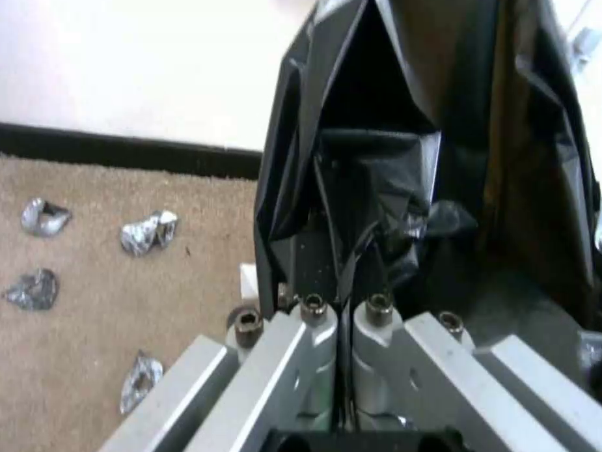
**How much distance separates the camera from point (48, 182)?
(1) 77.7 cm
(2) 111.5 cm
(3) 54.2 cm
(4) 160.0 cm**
(3)

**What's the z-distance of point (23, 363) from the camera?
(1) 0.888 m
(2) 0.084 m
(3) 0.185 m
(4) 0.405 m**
(4)

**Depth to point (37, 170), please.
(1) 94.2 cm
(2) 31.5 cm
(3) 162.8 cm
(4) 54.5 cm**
(4)

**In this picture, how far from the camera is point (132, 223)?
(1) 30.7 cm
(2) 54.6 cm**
(2)

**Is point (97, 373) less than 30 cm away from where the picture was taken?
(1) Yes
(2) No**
(2)

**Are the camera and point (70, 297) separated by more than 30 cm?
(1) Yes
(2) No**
(1)

